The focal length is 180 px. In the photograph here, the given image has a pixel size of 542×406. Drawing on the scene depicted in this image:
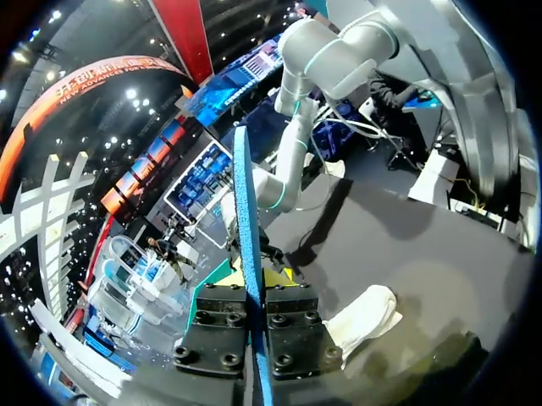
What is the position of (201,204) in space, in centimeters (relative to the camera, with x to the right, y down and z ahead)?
(-230.9, 6.4, 622.7)

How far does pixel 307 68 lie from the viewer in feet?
0.898

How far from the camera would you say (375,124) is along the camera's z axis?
1308 millimetres

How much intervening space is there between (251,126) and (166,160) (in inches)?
190.44

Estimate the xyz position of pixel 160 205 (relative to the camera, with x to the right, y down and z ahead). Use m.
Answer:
(-3.854, 0.128, 5.838)

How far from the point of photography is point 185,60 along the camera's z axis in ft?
10.723

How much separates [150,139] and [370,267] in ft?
22.838

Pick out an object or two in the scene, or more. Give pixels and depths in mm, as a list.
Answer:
- insole (246, 238): 85 mm
- sneaker (364, 316): 242 mm

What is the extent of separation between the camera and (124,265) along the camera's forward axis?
386.4cm

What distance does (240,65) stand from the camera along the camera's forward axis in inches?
72.77

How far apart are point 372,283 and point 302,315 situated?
0.405m

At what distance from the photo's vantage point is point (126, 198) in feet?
17.447

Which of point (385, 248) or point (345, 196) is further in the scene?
point (345, 196)

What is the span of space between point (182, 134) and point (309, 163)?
17.801 ft

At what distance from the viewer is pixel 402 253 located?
0.336 meters

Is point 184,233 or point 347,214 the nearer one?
point 347,214

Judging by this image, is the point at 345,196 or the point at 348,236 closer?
the point at 348,236

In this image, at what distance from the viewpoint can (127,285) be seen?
3.724m
